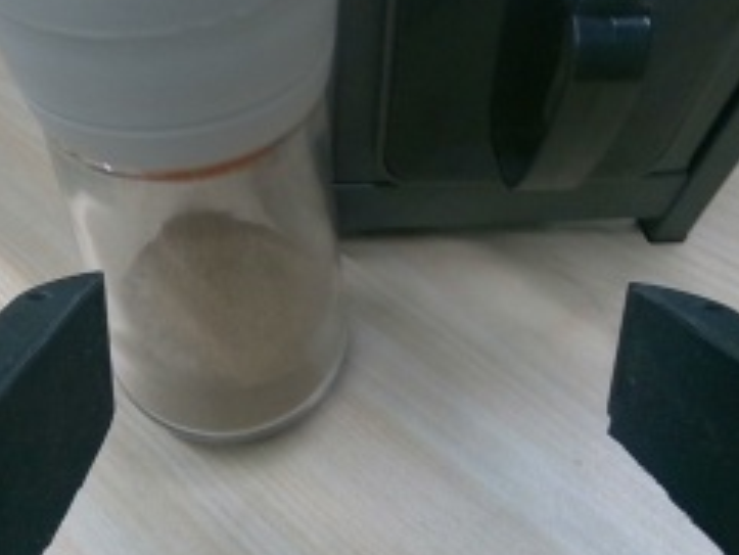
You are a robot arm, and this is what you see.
how far away is the surface at column 384, row 44 from the surface at column 737, row 332
In cm, please. Leave out the unit.
=> 10.4
Say whether the surface at column 581, row 384 is located less than 30 centimeters from the camera that shot this.
=> Yep
Where in the image do you see a powder jar, and how far from the camera (in cm)? Not visible? Then just say "n/a".
=> column 188, row 210, 11.9 centimeters
